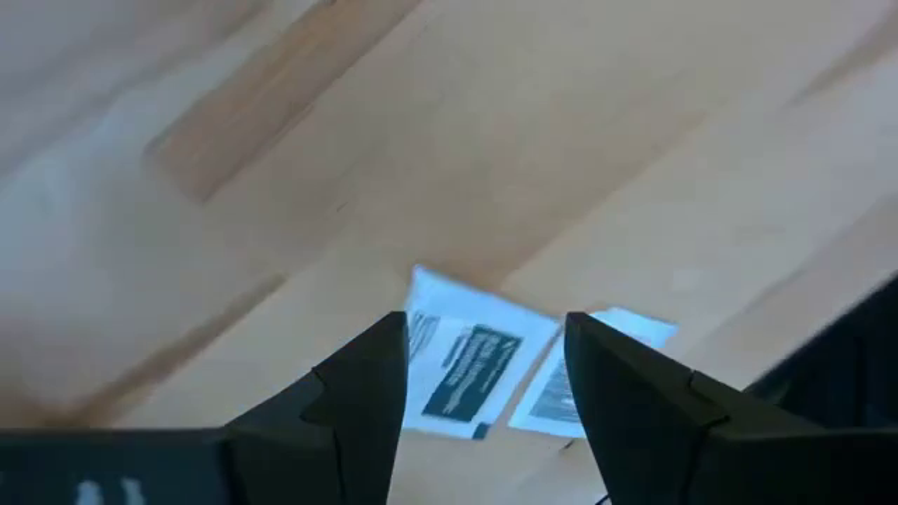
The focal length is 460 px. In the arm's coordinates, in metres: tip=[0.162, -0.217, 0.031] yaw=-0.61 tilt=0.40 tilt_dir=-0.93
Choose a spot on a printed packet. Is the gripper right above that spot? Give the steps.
Printed packet: at (470, 369)
Spot straight below the gripper: (438, 266)
Gap right in the image: about 0.011 m
Gap up in the image: about -0.046 m
Image right, in the arm's axes = (cos(yaw), sin(yaw)) = (cos(-0.61), sin(-0.61)) = (0.820, -0.573)
Image up, in the arm's axes = (-sin(yaw), cos(yaw)) = (0.573, 0.820)
Move = gap right * image right + gap up * image up = 0.011 * (0.820, -0.573) + (-0.046) * (0.573, 0.820) = (-0.017, -0.044) m
Target = tip + move = (0.162, -0.217) + (-0.017, -0.044) = (0.145, -0.261) m
Distance to move = sqrt((-0.017)^2 + (-0.044)^2) = 0.047 m
Lined up (within 0.02 m)? 0.047 >= 0.02, so no
